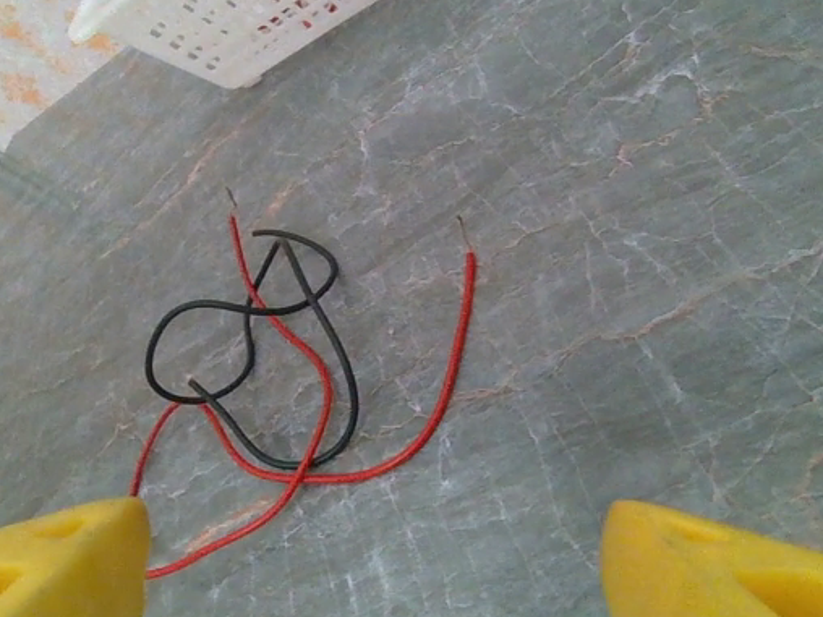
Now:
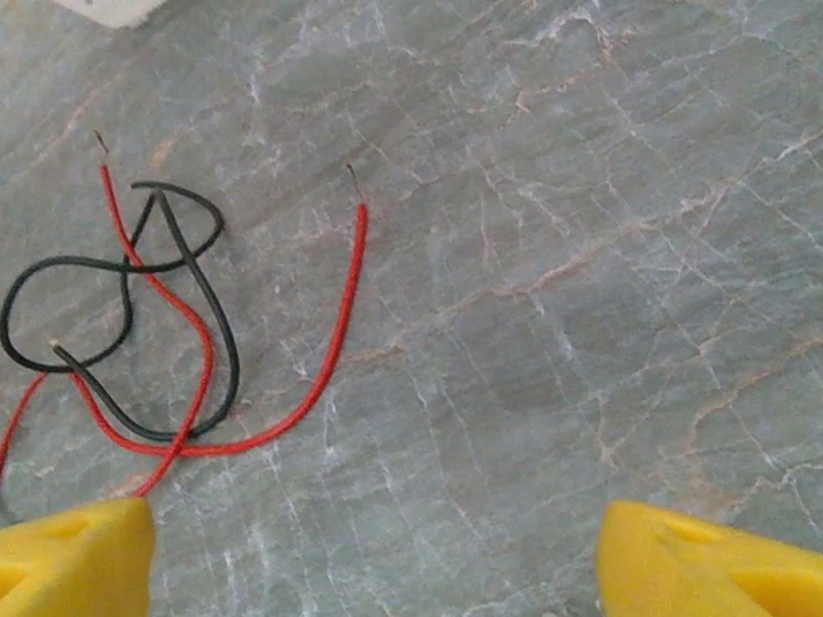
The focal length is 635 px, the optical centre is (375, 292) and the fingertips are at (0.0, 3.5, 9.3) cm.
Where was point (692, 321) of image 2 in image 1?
[804, 368]
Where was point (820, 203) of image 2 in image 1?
out of view
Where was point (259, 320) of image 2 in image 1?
[374, 359]
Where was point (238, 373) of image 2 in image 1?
[358, 407]
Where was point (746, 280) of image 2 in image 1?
out of view
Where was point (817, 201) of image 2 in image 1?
out of view
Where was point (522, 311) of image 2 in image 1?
[630, 355]
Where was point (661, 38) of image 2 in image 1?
[763, 92]
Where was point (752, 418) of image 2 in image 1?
out of view
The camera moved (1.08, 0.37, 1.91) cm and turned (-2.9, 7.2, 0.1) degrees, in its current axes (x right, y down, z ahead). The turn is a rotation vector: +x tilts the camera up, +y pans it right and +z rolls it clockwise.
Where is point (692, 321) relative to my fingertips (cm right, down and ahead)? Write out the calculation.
Same point in image 1: (804, 368)
Lens distortion: small
Corrected for the turn = (804, 368) rotated by (2.9, -7.2, -0.1) degrees = (695, 331)
Shift in y = 331 - 321 = 10 px
Pixels from centre = 331 - 292 = 39 px
Depth = (focal length × move down - pixels from centre × move ahead) / shift = (635 × 0.37 - 39 × 1.91) / 10 = (234.95 - 74.49) / 10 = 160.46 / 10 = 16.0 cm
Right of the camera = (x - centre x) × depth / focal length = (692 - 375) × 16.0 / 635 = 8.0 cm
Down from the camera = (y - centre y) × depth / focal length = (321 - 292) × 16.0 / 635 = 0.7 cm
Offset = (right, down, depth) - fingertips = (8.0, 0.7, 16.0) - (0.0, 3.5, 9.3) = (8.0, -2.8, 6.7) cm
Between the fingers? no
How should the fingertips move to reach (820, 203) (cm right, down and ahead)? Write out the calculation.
Same point in image 1: out of view, so can't triangulate
Depth by eye ≈ 15.6 cm
Right of the camera ≈ 11.1 cm
Down from the camera ≈ -2.2 cm
Offset = (right, down, depth) - fingertips = (11.1, -2.2, 15.6) - (0.0, 3.5, 9.3) = (11.1, -5.7, 6.3) cm
Between the fingers? no
